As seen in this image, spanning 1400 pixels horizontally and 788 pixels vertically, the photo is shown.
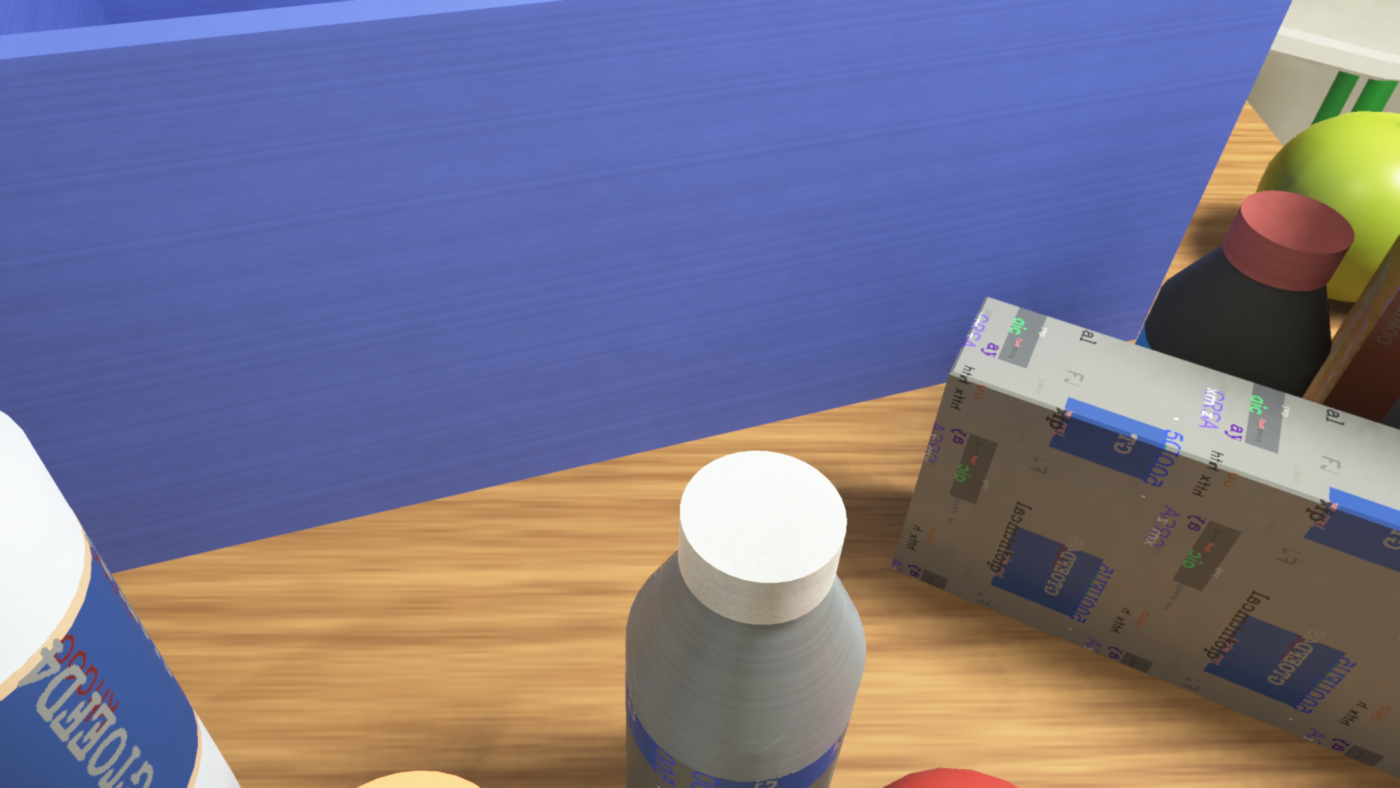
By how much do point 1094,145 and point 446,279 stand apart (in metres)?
0.216

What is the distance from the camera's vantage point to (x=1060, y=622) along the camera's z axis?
0.320m

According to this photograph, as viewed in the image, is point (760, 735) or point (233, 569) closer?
point (760, 735)

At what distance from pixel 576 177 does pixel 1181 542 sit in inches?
7.57

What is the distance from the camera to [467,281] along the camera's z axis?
0.295 meters

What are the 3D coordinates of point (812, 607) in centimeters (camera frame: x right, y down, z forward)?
(2.0, 3.9, 18.6)

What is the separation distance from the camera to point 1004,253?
36.5 centimetres

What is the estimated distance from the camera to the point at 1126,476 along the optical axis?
27.3 centimetres

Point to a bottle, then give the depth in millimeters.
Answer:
(745,635), 188 millimeters

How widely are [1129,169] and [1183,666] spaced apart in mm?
167

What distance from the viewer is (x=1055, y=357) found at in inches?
11.17

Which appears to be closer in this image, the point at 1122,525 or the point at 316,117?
the point at 316,117

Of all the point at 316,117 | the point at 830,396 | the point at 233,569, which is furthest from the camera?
the point at 830,396

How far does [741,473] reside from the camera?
19.2 centimetres

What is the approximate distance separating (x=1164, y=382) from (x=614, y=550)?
0.175 m

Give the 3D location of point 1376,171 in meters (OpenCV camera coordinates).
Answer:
(0.266, -0.087, 0.405)

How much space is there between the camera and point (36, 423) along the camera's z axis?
280mm

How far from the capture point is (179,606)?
32.0cm
